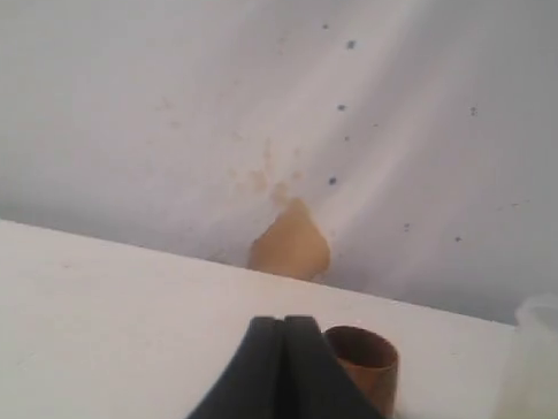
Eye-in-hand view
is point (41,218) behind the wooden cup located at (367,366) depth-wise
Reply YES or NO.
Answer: YES.
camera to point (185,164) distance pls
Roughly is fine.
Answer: Estimated at 78 centimetres.
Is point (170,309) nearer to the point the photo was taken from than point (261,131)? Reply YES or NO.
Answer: YES.
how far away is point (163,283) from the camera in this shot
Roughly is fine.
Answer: About 70 centimetres from the camera.
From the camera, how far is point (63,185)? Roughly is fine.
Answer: Its depth is about 80 centimetres.
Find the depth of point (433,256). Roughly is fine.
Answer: 81 centimetres from the camera.
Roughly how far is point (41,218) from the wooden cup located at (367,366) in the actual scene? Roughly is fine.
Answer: The distance is about 54 centimetres.
